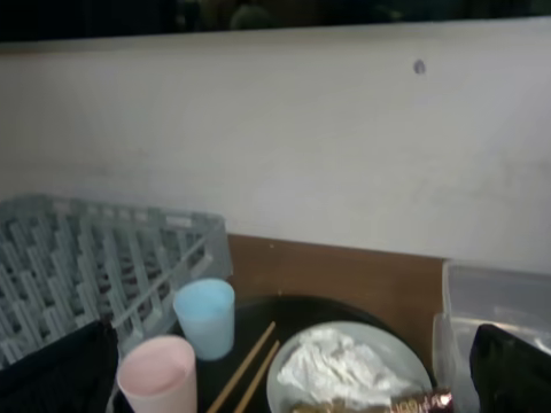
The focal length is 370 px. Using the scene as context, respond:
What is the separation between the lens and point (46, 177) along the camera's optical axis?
899 mm

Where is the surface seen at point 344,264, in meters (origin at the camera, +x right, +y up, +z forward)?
(0.126, -0.105, 0.671)

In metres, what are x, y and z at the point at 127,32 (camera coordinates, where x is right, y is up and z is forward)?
(-0.273, 0.323, 0.699)

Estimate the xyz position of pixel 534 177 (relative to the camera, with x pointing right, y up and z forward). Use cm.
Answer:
(40.7, 4.6, 56.3)

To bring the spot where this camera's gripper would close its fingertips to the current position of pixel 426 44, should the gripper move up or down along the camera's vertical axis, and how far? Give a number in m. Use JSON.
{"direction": "up", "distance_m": 0.274}

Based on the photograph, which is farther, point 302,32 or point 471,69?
point 302,32

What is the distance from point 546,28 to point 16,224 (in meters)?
0.993

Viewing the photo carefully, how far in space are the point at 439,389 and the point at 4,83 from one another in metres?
0.983

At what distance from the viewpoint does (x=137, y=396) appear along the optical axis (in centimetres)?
34.5

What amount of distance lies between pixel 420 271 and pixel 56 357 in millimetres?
643

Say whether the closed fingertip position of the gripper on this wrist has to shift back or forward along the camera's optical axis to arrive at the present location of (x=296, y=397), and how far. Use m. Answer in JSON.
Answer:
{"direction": "forward", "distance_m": 0.327}

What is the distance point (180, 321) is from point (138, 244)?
0.317 metres

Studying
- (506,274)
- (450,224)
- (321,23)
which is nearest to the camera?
(506,274)

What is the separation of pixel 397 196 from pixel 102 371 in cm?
61.6

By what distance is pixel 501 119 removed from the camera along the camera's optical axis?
54.5cm

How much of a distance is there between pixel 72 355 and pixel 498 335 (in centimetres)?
9.2

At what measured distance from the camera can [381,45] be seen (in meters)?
0.555

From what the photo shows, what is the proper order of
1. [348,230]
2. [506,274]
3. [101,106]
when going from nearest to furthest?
[506,274] → [348,230] → [101,106]

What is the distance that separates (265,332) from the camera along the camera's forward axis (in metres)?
0.523

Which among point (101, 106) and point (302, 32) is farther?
point (101, 106)

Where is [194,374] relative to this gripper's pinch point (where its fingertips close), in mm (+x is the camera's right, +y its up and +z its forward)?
(-87, -139, 293)

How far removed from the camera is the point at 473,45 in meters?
0.516

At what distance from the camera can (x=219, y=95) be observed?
67.4 cm

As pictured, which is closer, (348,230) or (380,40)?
(380,40)

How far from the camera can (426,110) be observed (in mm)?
573

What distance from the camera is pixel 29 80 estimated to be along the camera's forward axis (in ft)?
2.610

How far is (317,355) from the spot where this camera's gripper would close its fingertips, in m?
0.368
